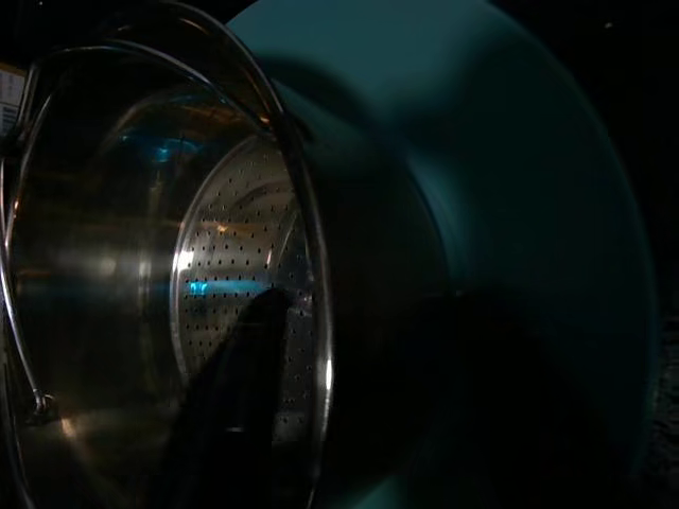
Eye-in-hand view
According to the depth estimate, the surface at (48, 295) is 17.0 cm from the camera.
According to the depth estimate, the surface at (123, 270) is 18.9 cm from the camera.
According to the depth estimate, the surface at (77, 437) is 16.6 cm from the camera.
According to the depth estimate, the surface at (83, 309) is 18.0 cm from the camera.
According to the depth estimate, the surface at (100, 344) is 18.3 cm from the camera.
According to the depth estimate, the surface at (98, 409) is 17.5 cm from the camera.
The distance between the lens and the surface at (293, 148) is 6.8 cm.
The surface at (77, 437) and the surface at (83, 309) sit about 5.0 cm from each other.
